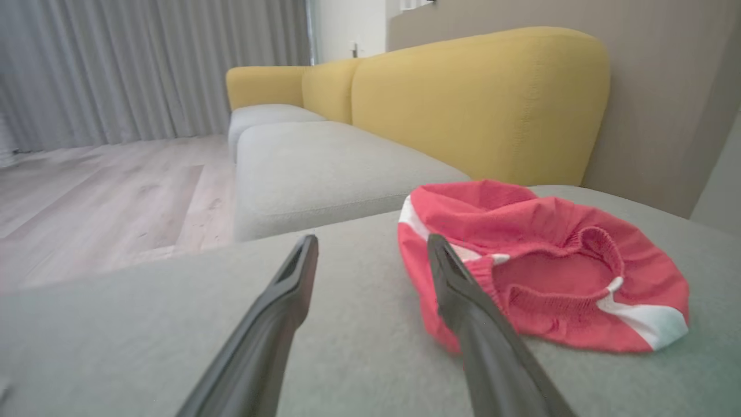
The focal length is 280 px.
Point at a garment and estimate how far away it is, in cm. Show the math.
Pixel: (587, 288)
Opposite edges: (543, 198), (543, 337)
Apparent size = 337 − 198 = 139 px
Real size ≈ 11.5 cm
Depth = focal length × real size / apparent size = 280 × 11.5 / 139 = 23.2 cm
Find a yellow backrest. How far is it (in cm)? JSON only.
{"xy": [490, 100], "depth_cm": 68.8}
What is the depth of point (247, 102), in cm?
247.8
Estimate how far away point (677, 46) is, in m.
0.577
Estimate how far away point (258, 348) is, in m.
0.064
